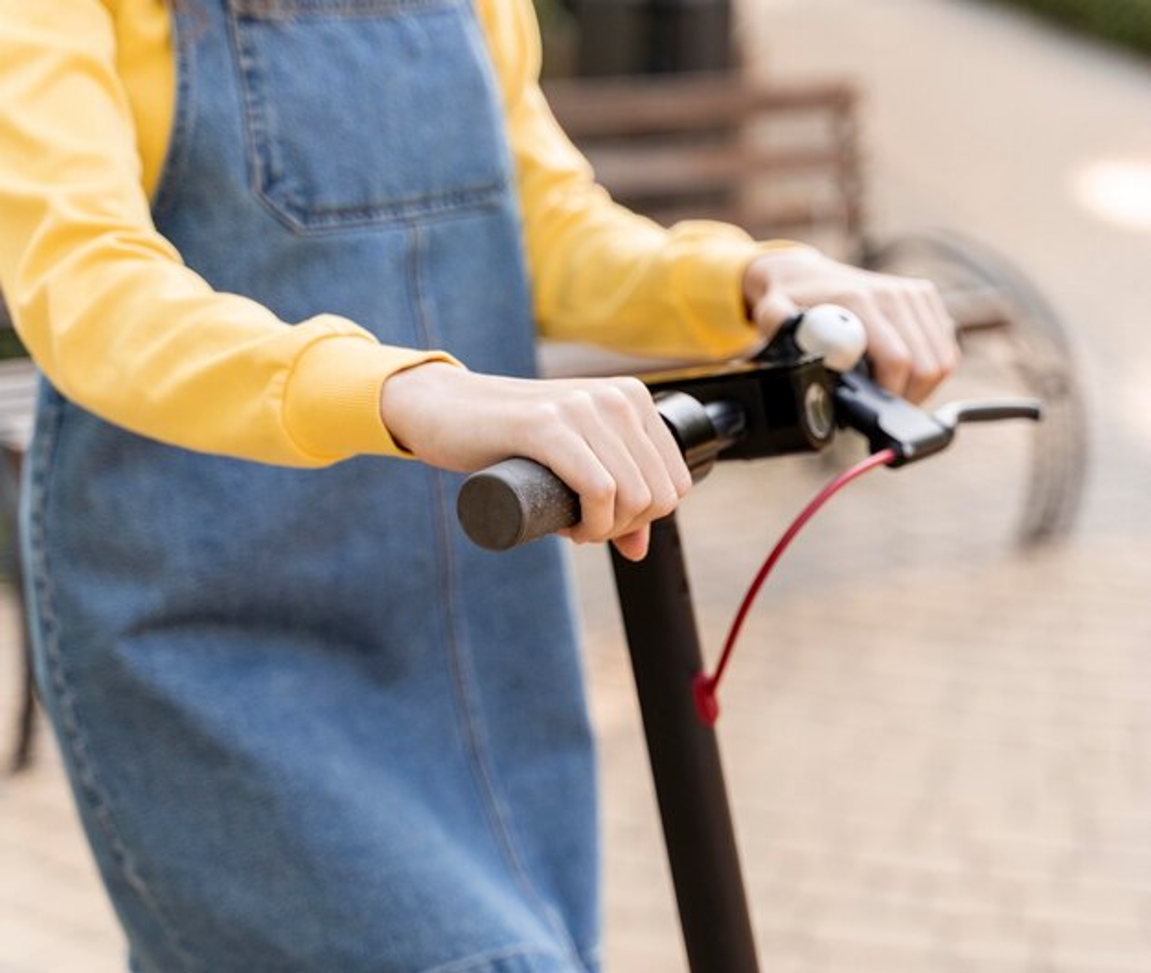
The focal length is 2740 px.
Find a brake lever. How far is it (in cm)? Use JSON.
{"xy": [872, 398], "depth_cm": 119.4}
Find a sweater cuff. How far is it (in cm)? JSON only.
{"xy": [346, 396], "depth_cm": 106.8}
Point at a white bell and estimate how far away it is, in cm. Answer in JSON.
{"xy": [831, 335], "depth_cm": 117.3}
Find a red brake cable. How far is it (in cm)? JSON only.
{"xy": [767, 567], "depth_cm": 114.2}
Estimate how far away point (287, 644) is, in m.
1.263
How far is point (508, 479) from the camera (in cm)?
98.4
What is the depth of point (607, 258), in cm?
138.1
